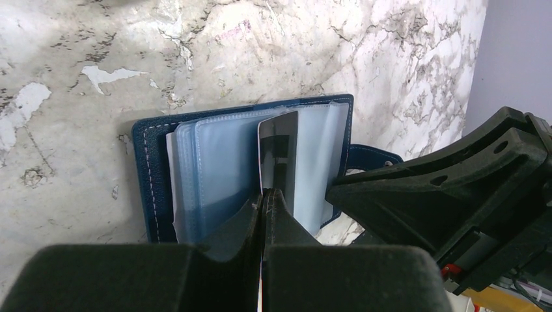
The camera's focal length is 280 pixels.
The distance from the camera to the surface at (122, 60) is 0.099 metres.
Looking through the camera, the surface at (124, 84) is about 0.102 metres away.
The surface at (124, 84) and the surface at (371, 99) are 0.200 metres apart.
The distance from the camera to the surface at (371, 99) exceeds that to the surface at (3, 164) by 0.162 metres.
